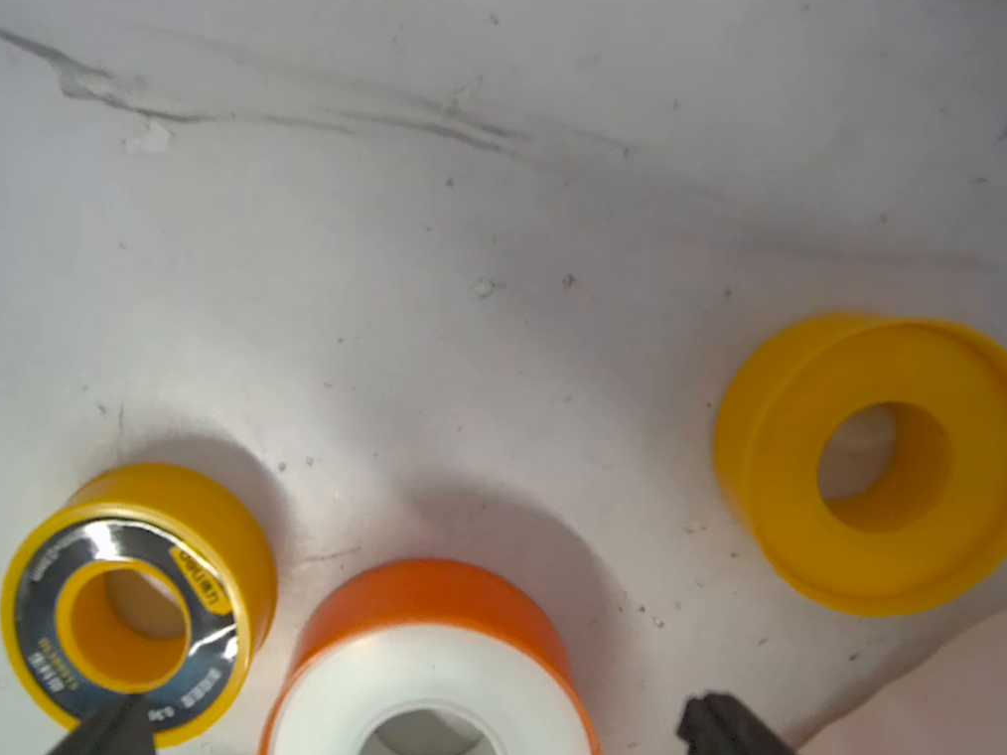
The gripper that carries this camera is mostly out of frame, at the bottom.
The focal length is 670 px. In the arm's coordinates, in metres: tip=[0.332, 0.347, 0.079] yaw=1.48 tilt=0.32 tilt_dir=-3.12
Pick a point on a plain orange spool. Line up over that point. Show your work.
Plain orange spool: pixel (422, 589)
Going straight down, the gripper lands at: (420, 579)
Offset right in the picture: about 0.000 m
Offset up in the picture: about -0.004 m
Picture right, in the arm's axes = (cos(yaw), sin(yaw)) = (cos(1.48), sin(1.48)) = (0.091, 0.996)
Picture up, in the arm's axes = (-sin(yaw), cos(yaw)) = (-0.996, 0.091)
Move = offset right * picture right + offset up * picture up = 0.000 * (0.091, 0.996) + (-0.004) * (-0.996, 0.091) = (0.004, 0.000) m
Target = tip + move = (0.332, 0.347) + (0.004, 0.000) = (0.336, 0.347) m
Distance to move = sqrt(0.004^2 + 0.000^2) = 0.004 m
Lined up before the move (within 0.02 m)? 0.004 < 0.02, so yes
